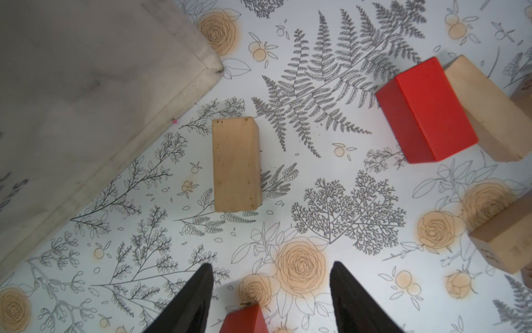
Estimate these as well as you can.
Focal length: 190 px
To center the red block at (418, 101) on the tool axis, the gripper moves 9.6 centimeters to the right and 6.8 centimeters up.
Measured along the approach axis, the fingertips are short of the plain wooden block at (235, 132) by 6.0 centimeters.
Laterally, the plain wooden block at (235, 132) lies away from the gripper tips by 2.2 centimeters to the left.
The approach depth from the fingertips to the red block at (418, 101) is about 6.2 centimeters.
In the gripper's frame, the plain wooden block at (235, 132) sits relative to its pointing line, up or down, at 4.9 centimeters up.
